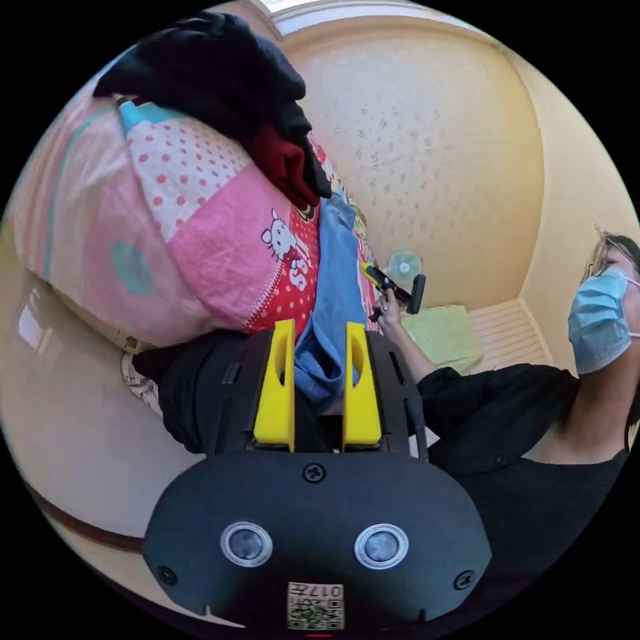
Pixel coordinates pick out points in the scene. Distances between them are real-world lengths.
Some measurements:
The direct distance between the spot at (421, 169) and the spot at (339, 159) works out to 0.7 meters.
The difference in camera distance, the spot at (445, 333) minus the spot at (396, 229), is 0.6 meters.
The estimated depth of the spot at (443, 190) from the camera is 1.3 meters.
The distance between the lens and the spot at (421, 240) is 1.8 meters.
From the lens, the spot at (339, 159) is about 1.2 meters away.
